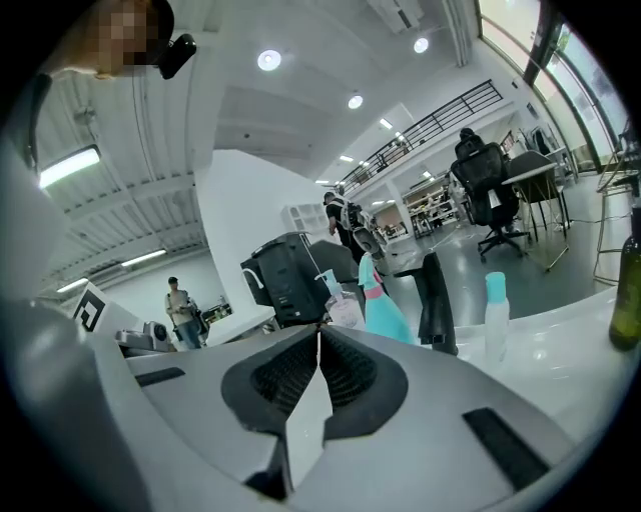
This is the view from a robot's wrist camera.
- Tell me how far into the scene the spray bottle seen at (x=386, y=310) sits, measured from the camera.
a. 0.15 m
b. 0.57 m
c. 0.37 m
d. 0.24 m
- d
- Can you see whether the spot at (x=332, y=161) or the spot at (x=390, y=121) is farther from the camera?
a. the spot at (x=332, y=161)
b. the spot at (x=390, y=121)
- a
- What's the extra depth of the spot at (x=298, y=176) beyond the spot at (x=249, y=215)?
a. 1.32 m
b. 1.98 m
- a
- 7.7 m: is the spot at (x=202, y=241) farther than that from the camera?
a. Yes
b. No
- b
